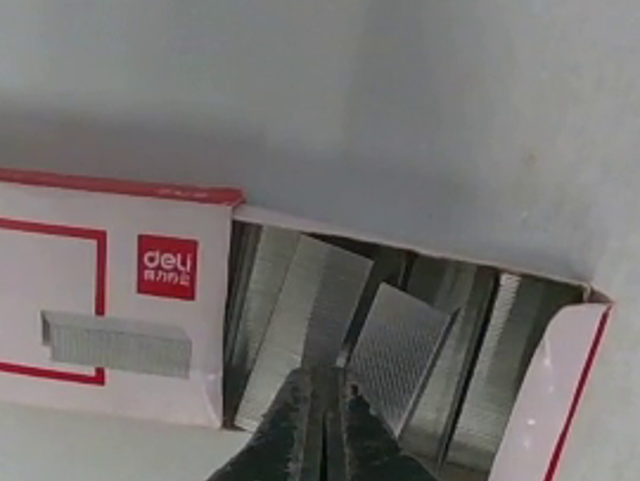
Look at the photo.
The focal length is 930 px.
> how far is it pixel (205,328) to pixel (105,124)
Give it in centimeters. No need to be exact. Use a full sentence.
A straight line from pixel (205,328) to pixel (105,124) would be 4cm long.
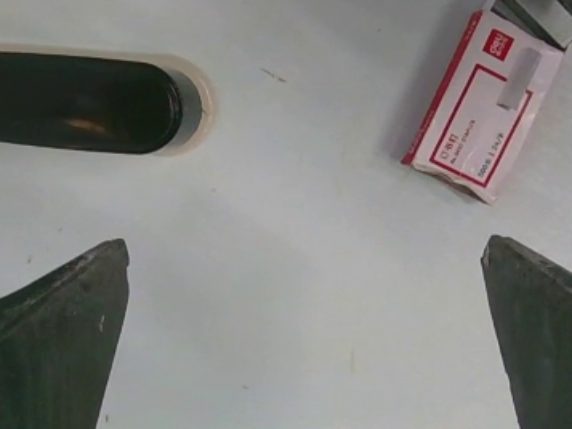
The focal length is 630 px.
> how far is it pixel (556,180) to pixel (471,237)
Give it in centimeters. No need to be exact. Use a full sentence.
A straight line from pixel (556,180) to pixel (471,237) would be 4cm long.
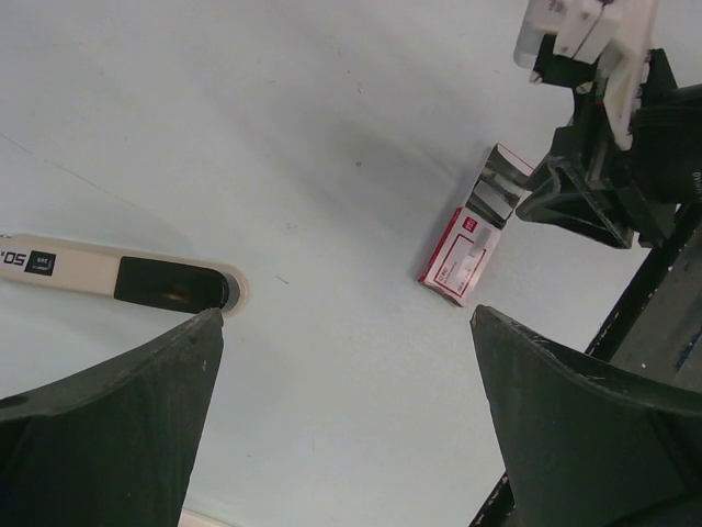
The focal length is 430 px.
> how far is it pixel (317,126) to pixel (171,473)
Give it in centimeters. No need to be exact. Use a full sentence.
A straight line from pixel (317,126) to pixel (171,473) would be 26cm long.
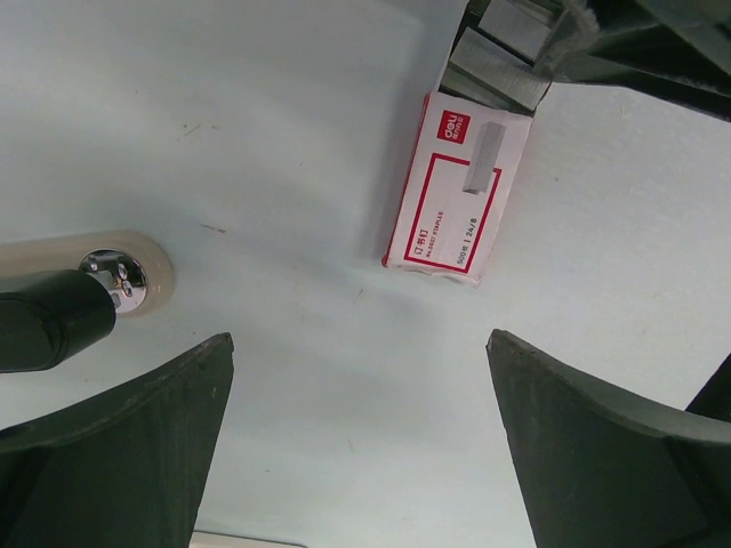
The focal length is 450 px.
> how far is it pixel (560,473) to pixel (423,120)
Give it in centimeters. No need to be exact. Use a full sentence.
A straight line from pixel (560,473) to pixel (423,120) would be 12cm long.
